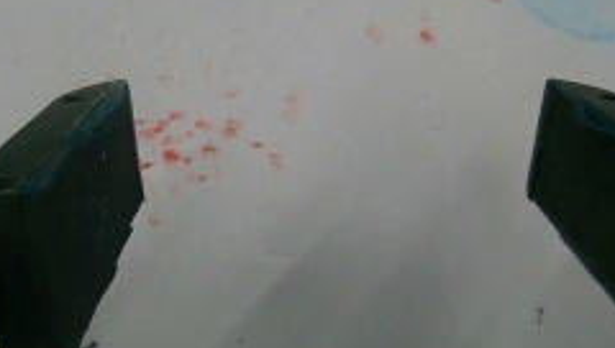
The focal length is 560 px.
Give the depth of the surface at column 149, row 231 relative to the camera. [cm] A rough figure will do. Reply in plain English.
The surface at column 149, row 231 appears at a camera distance of 14 centimetres.
in the picture how much farther away the surface at column 216, row 47 is than the surface at column 390, row 341
[cm] A rough figure will do. Reply in plain English.
The additional distance from the camera to the surface at column 216, row 47, beyond the surface at column 390, row 341, is 5 centimetres.
How far does the camera sit from the surface at column 126, row 339? [cm] A rough figure will do. Reply in plain English.
From the viewpoint of this photo, the surface at column 126, row 339 is 13 centimetres away.
From the surface at column 331, row 216, how far is the surface at column 390, row 341? [cm] A rough figure will do. Reply in plain English.
From the surface at column 331, row 216 to the surface at column 390, row 341 it is 3 centimetres.
Tell me the distance from the viewpoint to the surface at column 513, row 118. [cm] A rough figure will do. Reply in plain English.
The surface at column 513, row 118 sits 14 centimetres from the camera.
How far from the camera would you say the surface at column 331, row 216 is? [cm] A rough figure will do. Reply in plain English.
As far as I can tell, the surface at column 331, row 216 is 13 centimetres from the camera.
Depth of the surface at column 98, row 157 from the viewer? [cm] A rough figure will do. Reply in plain English.
The depth of the surface at column 98, row 157 is 9 centimetres.
